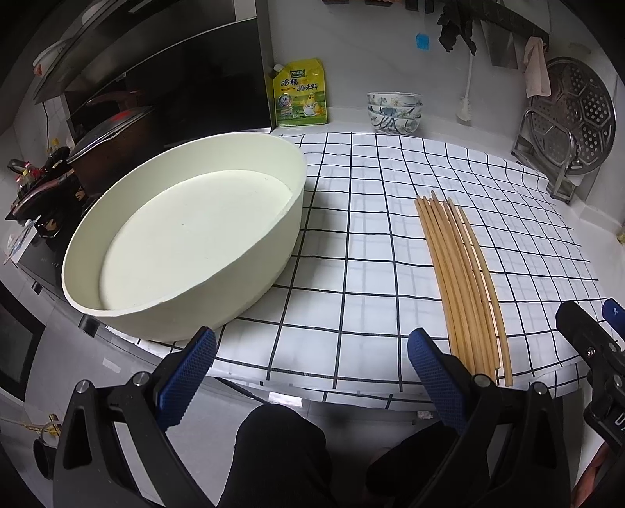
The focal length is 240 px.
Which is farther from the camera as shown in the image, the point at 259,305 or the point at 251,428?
the point at 251,428

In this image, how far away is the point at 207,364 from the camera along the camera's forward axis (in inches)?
3.75

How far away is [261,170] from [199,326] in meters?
0.227

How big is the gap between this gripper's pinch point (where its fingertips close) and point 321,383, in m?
0.052

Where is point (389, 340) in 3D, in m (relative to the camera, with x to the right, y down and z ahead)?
(0.060, 0.061, 0.172)

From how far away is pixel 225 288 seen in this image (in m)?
0.140

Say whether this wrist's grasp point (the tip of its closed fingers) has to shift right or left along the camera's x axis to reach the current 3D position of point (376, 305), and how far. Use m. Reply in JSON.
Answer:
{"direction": "right", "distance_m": 0.054}

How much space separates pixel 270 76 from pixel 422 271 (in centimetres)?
52.9

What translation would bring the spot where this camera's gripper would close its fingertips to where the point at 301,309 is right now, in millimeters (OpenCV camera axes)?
(-9, 4, 65)

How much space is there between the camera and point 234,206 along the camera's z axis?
26.2 centimetres

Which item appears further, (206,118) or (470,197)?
(206,118)

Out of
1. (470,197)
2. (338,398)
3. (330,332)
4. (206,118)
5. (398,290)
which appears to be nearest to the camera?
(338,398)

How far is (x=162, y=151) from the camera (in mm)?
347

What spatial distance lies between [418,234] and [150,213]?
347 mm

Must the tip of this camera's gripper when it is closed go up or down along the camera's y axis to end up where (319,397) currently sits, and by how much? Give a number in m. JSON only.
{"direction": "down", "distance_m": 0.062}

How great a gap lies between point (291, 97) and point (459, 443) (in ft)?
2.049

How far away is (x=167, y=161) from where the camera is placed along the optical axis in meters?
0.288

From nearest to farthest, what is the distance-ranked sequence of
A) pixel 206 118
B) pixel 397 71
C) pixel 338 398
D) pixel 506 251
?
pixel 338 398
pixel 506 251
pixel 397 71
pixel 206 118

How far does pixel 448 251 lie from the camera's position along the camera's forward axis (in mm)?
228

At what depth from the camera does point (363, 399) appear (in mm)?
148

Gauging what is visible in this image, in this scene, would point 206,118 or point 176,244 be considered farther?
point 206,118

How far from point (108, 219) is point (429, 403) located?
0.413 m

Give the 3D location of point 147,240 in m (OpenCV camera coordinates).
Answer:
(-0.198, -0.026, 0.236)

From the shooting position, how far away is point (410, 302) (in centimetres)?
19.5

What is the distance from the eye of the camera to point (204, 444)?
2.110 ft

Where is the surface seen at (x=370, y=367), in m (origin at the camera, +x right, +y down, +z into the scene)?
(0.042, 0.076, 0.157)

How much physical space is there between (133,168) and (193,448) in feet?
3.112
